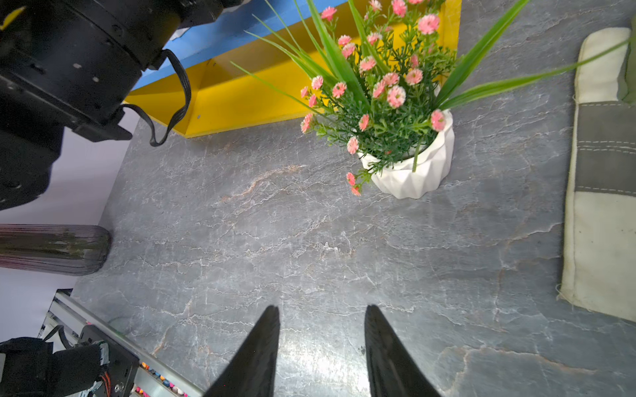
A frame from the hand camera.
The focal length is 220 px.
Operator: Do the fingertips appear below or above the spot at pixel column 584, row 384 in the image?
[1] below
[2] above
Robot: [2]
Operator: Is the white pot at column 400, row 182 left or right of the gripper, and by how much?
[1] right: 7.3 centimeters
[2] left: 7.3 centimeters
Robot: [1]
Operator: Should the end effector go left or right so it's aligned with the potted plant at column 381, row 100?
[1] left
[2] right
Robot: [2]
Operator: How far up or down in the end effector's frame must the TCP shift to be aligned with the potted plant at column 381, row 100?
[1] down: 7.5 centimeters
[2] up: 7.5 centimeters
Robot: [2]
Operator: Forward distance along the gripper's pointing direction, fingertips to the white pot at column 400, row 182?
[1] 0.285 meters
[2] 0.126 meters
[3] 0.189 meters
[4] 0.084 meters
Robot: [2]
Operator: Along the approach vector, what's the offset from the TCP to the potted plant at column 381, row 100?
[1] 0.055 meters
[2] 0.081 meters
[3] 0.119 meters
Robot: [2]
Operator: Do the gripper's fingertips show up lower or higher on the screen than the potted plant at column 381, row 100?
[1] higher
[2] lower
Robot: [2]
